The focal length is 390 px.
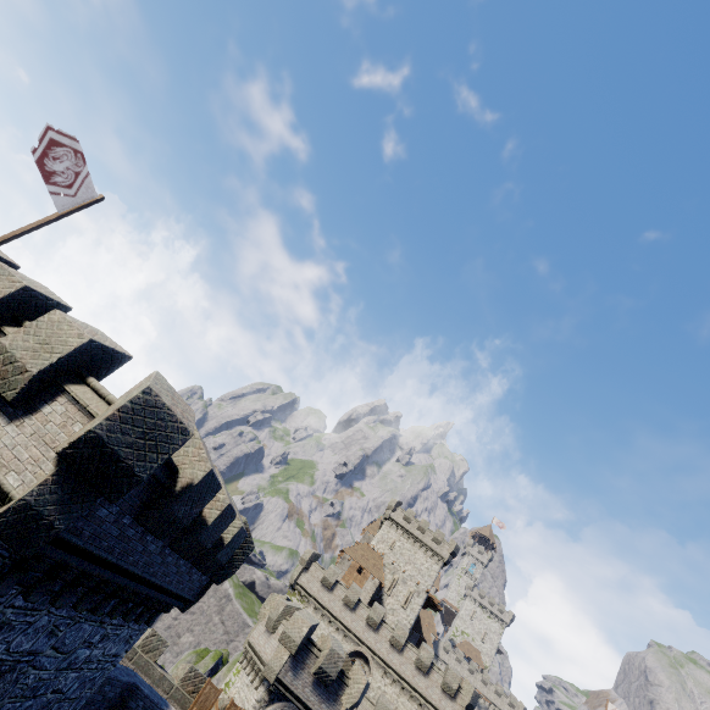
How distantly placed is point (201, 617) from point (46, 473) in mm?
83846

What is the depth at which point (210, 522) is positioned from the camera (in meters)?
10.9

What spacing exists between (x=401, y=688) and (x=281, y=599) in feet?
70.7

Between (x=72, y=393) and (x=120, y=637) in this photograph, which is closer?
(x=72, y=393)

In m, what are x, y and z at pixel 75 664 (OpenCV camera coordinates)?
(-7.65, 8.42, 10.58)

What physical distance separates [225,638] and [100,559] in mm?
78159

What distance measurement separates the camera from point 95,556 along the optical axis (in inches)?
316

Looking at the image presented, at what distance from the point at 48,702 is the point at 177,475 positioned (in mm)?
7768

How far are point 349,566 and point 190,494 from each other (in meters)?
52.3

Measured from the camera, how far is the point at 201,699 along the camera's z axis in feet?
69.5

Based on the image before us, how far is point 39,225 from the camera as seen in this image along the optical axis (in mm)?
12312

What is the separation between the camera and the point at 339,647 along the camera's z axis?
84.6 feet

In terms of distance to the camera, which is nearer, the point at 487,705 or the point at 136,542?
the point at 136,542

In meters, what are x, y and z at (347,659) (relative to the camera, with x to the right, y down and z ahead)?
(-0.65, 21.33, 27.85)

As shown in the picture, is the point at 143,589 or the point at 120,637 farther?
the point at 120,637

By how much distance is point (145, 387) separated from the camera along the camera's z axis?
730cm

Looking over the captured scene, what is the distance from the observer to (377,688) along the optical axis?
3922 cm

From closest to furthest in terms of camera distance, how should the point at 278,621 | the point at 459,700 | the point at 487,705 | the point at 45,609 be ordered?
the point at 45,609, the point at 278,621, the point at 459,700, the point at 487,705

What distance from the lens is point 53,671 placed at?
9.84 metres

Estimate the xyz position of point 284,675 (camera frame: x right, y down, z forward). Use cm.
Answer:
(-428, 1918, 2370)

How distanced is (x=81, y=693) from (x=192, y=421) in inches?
420

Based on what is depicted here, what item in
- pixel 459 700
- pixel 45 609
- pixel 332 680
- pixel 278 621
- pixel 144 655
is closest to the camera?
pixel 45 609

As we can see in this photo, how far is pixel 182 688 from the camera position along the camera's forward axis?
21.3 m
